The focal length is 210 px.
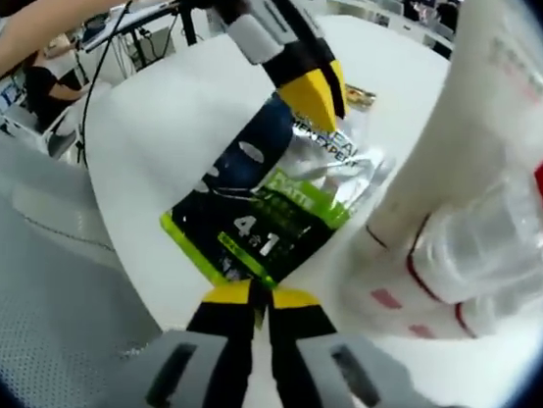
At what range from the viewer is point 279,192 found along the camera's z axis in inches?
6.02

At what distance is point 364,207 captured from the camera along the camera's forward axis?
0.15 m

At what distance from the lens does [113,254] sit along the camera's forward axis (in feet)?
0.44

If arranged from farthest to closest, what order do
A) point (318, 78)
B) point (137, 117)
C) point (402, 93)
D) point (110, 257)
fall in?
point (402, 93)
point (137, 117)
point (110, 257)
point (318, 78)

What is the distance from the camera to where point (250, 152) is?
166mm

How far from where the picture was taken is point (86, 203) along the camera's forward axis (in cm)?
16.2

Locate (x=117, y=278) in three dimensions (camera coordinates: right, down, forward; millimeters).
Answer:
(-127, 64, 128)

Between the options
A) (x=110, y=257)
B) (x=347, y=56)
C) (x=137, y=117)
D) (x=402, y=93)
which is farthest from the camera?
(x=347, y=56)

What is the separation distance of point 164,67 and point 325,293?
442mm

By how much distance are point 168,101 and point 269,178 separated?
7.64 inches

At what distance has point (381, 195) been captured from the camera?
0.15m

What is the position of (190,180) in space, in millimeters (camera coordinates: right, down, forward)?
(-68, -19, 164)

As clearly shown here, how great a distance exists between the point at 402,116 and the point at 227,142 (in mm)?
223

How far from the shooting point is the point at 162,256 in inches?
5.23

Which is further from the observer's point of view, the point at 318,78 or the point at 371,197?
the point at 371,197

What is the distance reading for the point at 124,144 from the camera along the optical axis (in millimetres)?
192

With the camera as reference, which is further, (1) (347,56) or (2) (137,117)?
(1) (347,56)

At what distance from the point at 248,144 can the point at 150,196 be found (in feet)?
0.32

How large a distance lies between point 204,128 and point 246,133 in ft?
0.19

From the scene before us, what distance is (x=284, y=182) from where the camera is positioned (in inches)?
6.14

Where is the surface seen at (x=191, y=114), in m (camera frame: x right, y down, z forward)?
(-0.092, -0.103, 0.210)

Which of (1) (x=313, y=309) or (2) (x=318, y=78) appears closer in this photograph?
(1) (x=313, y=309)

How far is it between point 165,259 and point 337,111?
18.2 cm
